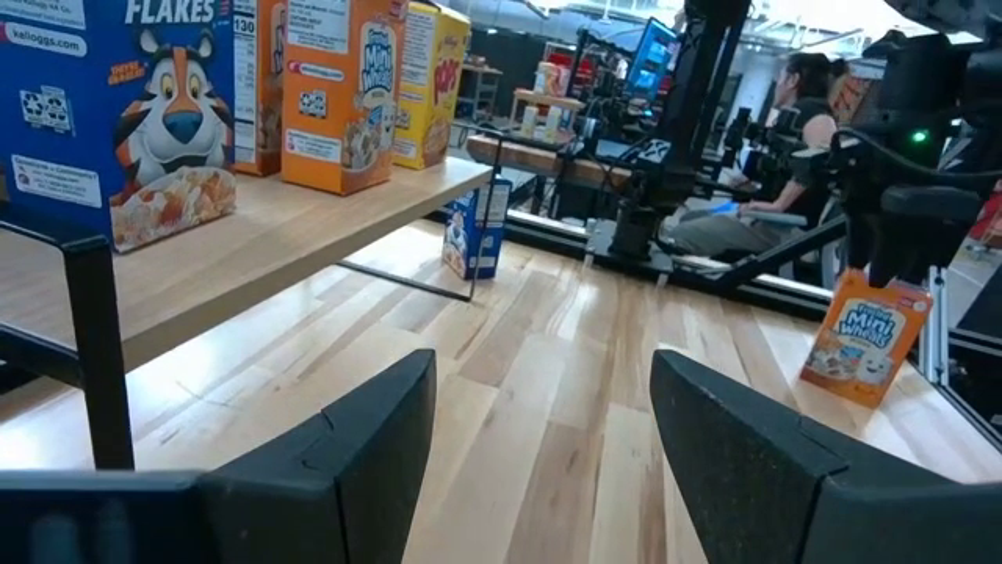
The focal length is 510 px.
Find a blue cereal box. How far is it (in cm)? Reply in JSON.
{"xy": [464, 224], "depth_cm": 59.3}
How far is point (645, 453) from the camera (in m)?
0.374
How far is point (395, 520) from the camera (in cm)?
7.9
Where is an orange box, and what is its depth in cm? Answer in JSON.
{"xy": [874, 320], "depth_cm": 48.2}
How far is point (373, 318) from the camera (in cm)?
48.5
